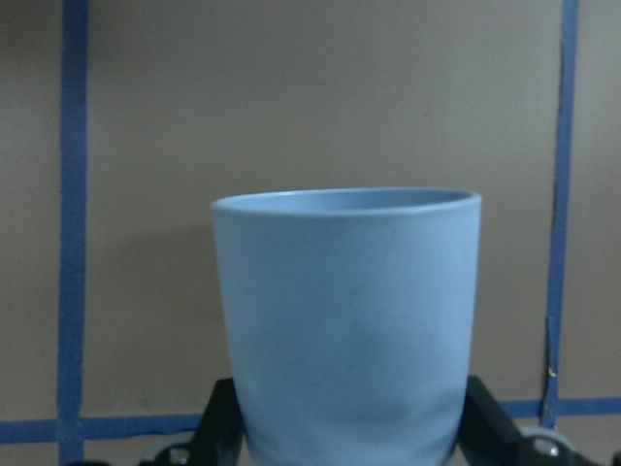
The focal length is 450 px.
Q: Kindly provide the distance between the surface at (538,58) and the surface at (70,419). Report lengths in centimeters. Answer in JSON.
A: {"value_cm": 28.3}
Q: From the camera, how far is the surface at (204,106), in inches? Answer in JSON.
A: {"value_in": 7.8}
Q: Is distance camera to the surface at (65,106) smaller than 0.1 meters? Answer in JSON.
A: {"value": false}
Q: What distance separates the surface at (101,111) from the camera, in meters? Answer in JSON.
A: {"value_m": 0.188}
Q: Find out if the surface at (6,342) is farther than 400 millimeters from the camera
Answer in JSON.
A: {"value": false}
